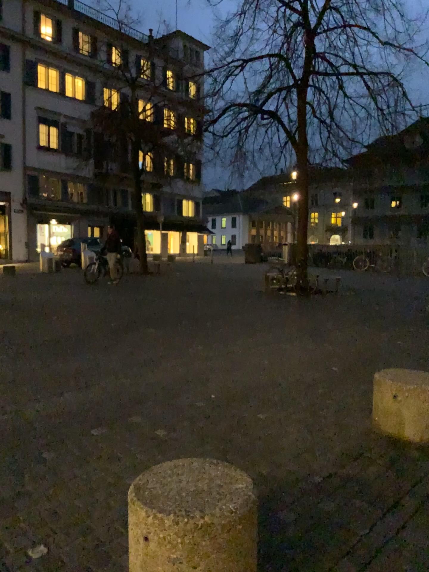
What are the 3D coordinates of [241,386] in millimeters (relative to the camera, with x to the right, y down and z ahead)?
(265, 1023, 4555)

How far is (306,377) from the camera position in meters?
4.86

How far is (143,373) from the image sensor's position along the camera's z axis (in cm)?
493

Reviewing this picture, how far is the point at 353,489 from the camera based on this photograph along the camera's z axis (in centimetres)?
267

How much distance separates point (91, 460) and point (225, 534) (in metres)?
1.49

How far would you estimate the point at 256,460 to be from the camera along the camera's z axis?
9.89 feet

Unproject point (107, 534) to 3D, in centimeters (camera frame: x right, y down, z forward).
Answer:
(-49, 116, 218)

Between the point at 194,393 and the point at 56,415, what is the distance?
1243 mm

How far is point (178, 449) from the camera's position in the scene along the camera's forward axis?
311cm

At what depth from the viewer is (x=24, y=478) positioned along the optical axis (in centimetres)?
267

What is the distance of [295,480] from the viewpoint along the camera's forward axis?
2.76m

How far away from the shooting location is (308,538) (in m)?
2.21

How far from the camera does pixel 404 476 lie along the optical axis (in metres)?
2.83

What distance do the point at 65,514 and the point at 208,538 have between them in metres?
1.02

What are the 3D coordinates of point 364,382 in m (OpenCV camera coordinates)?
(1.50, 1.02, 4.73)
